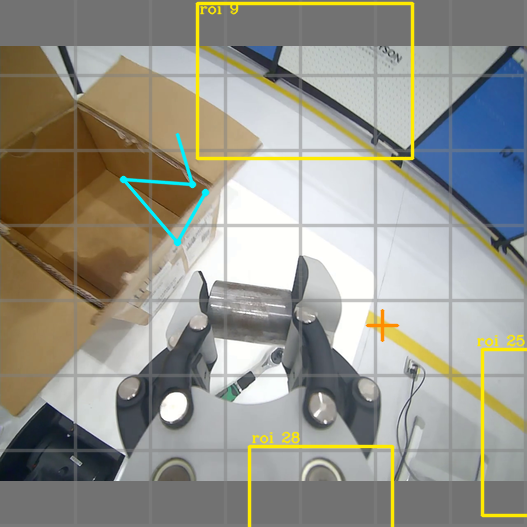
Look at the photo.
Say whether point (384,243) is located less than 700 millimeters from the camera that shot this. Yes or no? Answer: no
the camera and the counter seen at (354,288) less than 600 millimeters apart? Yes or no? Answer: yes
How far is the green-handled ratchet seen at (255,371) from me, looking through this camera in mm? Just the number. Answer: 385
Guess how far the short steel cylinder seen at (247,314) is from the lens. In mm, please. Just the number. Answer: 110
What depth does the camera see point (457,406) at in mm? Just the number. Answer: 1136
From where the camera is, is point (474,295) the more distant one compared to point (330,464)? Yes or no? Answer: yes
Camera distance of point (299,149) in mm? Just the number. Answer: 1595
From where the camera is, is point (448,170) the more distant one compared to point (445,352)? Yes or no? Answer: yes
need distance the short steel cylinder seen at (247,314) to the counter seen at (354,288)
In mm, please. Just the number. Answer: 474
